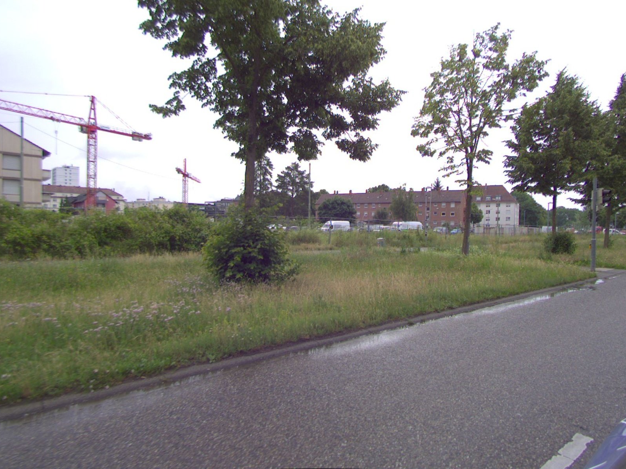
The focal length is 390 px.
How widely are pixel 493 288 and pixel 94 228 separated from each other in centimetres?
1566

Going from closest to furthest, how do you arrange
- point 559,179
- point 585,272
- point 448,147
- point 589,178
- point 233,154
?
1. point 233,154
2. point 585,272
3. point 448,147
4. point 559,179
5. point 589,178

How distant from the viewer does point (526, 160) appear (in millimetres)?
20485

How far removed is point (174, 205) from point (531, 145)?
65.3ft

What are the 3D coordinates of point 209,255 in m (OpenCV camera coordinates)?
(-2.36, 0.47, 8.97)

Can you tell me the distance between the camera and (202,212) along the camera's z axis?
66.5 feet

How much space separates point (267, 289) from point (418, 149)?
521 inches

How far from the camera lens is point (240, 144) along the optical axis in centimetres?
963

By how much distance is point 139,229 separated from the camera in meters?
17.4

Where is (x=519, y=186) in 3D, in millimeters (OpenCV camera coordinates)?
(12016, -2699, 22284)

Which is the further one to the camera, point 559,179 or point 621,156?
point 621,156

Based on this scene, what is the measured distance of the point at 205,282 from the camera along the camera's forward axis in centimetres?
842

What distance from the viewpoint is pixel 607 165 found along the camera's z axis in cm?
2568

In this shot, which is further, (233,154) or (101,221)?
(101,221)

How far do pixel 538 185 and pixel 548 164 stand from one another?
107 inches

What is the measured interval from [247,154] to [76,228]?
405 inches

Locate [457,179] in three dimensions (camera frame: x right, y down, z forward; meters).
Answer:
(5.90, -2.14, 15.71)

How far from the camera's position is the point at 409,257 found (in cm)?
1691

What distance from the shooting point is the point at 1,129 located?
45.5 m

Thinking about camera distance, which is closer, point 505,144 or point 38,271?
point 38,271

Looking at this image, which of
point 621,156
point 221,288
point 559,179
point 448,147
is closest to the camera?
point 221,288

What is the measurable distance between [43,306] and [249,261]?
3.93 metres

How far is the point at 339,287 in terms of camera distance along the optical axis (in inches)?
320
